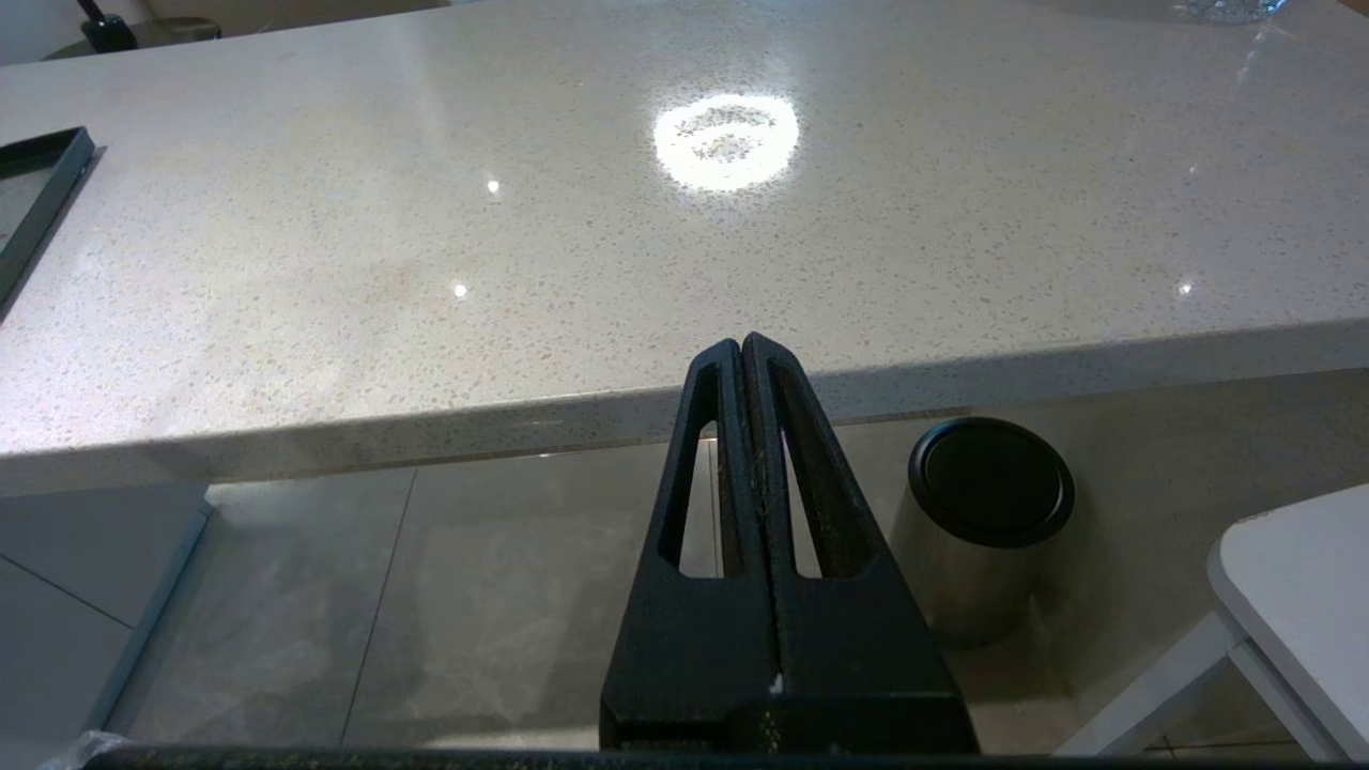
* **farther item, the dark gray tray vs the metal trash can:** the metal trash can
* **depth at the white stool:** 33.3cm
